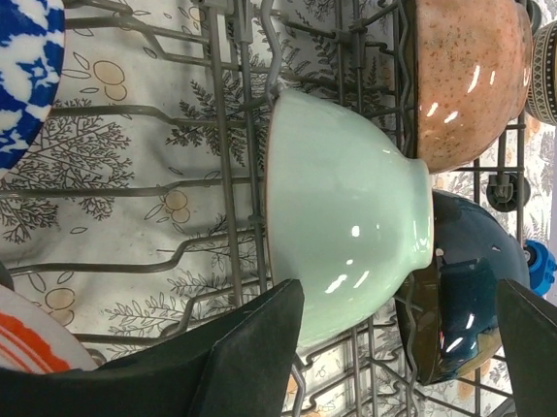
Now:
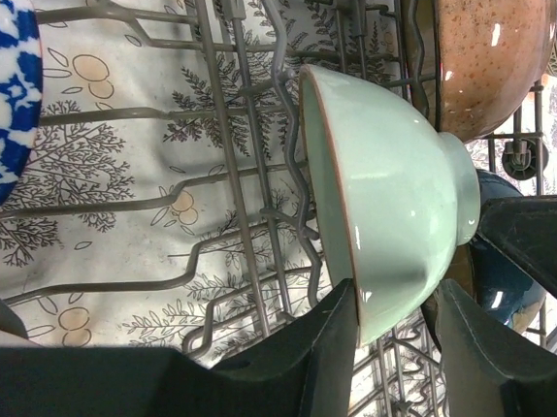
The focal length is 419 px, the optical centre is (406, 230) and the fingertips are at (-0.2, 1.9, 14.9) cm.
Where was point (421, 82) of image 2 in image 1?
[407, 111]
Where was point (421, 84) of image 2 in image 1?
[407, 113]
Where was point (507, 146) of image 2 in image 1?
[491, 179]
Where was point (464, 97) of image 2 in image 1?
[440, 125]
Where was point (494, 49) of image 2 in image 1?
[468, 84]
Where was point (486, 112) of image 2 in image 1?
[461, 140]
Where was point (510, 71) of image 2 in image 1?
[484, 104]
